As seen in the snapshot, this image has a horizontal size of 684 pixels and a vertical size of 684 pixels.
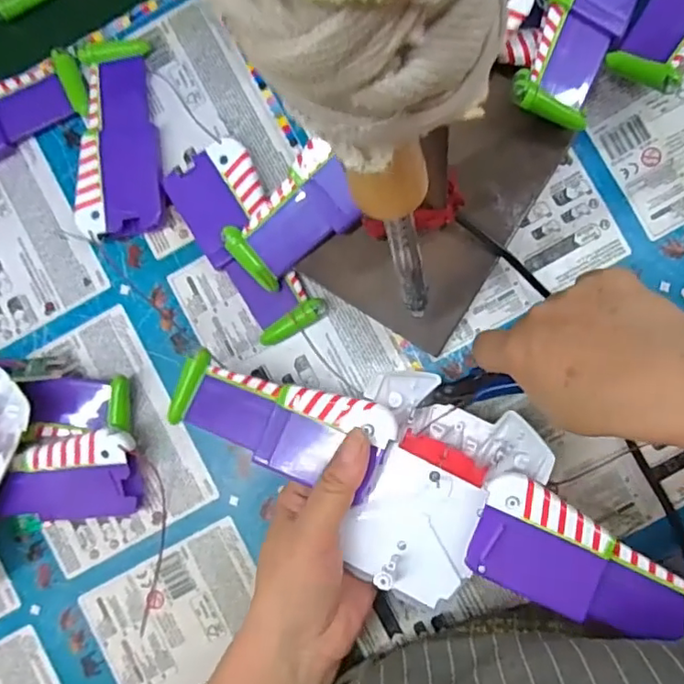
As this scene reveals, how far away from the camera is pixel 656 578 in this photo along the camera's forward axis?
0.862 ft

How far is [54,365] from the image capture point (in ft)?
1.25

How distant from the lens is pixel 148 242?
38.6 centimetres

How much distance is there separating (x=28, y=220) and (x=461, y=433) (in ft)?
0.99

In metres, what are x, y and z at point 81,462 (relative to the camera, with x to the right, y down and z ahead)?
(-0.149, 0.071, 0.364)

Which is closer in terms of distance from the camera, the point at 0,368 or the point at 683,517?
the point at 683,517

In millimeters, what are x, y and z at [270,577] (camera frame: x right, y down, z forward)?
(-33, 117, 294)

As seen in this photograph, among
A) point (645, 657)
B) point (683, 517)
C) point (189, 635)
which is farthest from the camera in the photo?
point (189, 635)

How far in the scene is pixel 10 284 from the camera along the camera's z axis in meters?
0.40

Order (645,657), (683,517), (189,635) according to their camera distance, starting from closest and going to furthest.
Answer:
1. (645,657)
2. (683,517)
3. (189,635)

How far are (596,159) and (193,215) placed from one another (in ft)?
0.79

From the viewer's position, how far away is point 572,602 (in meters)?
0.27

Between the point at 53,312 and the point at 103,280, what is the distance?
0.04 m

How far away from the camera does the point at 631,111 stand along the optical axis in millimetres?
329

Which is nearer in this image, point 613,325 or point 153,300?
point 613,325

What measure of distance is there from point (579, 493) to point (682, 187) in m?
0.19

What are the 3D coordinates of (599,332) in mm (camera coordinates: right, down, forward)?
(113, -4, 245)

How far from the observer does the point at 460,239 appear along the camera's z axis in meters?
0.33

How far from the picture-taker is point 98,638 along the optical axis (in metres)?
0.38

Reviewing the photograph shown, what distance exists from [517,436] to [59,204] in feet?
1.03

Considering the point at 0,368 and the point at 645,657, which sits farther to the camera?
the point at 0,368

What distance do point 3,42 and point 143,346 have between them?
23.6 centimetres

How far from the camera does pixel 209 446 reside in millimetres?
371
